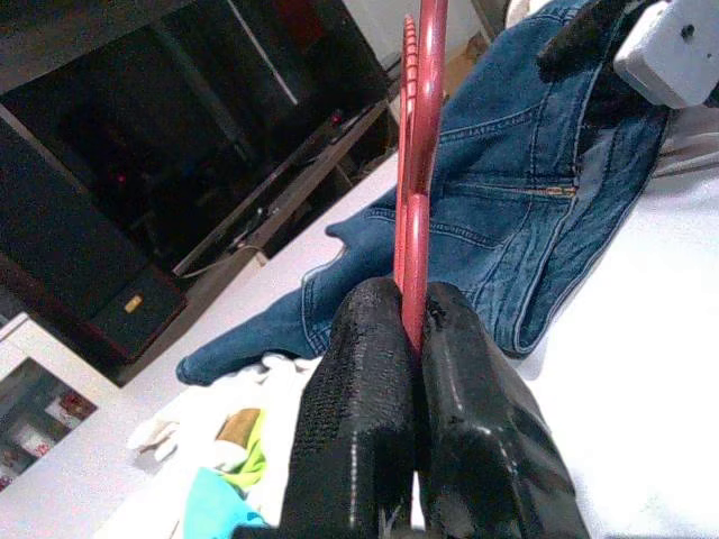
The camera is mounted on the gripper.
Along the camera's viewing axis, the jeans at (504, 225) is 371 millimetres out.
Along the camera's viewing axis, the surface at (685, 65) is 228 millimetres out.
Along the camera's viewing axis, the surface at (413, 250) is 83 millimetres out.
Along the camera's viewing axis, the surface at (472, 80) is 364 millimetres out.
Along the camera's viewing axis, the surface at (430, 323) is 76 millimetres out.
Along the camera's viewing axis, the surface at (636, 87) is 250 millimetres out.
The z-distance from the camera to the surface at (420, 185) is 85 millimetres.
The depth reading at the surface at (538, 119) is 350 millimetres.
